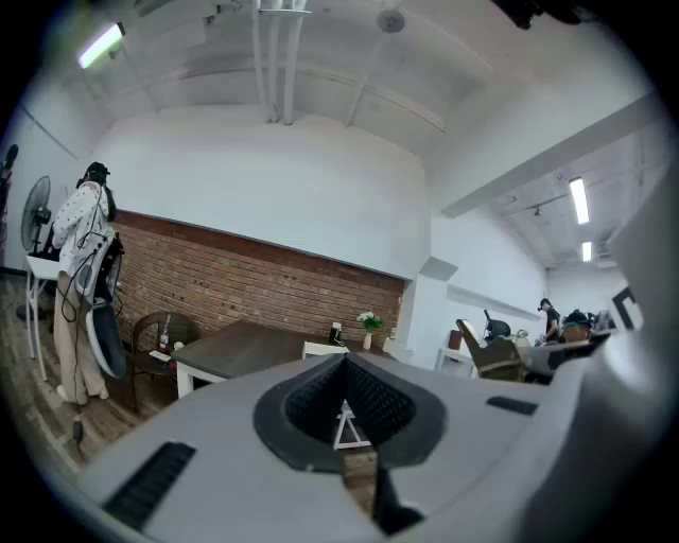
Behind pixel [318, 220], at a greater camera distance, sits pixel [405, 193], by 0.9 ft.
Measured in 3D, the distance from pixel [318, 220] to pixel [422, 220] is 3.4 ft.
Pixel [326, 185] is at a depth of 4.4 ft.
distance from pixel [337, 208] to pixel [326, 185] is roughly 0.8 ft
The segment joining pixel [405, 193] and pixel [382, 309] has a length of 4.1 ft.
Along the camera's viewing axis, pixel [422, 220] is 4.9 ft out.
